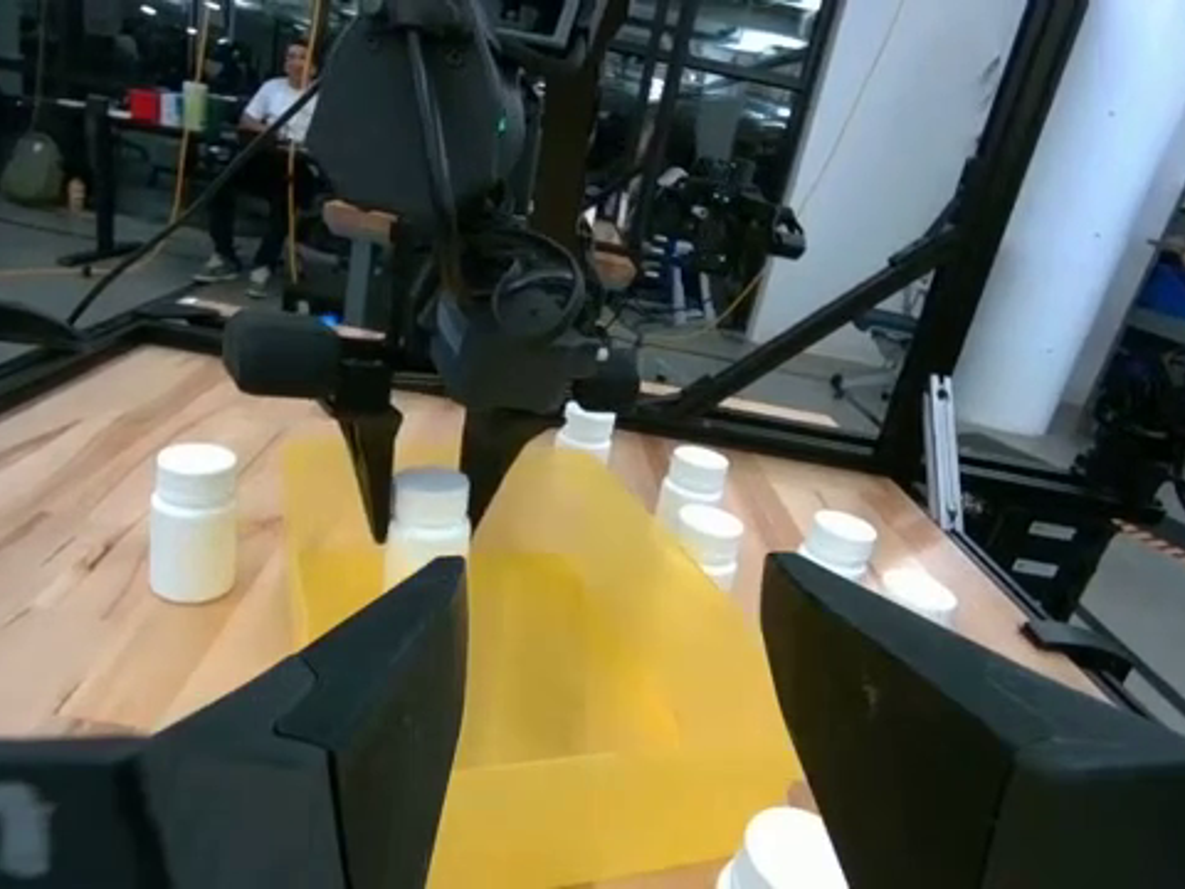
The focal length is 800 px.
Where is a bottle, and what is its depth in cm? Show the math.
Position in the image: (191, 556)
Opposite edges: (192, 443), (192, 603)
Span in the image = 603 - 443 = 160 px
Actual span ~ 7.8 cm
Depth = focal length * actual span / span in the image = 800 * 7.8 / 160 = 39.0 cm
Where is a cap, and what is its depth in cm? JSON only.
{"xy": [196, 467], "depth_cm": 36.8}
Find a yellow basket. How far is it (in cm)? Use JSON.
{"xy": [630, 621], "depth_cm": 44.1}
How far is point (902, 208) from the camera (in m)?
3.876
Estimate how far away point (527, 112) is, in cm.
31.2
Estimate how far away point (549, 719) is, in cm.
36.1
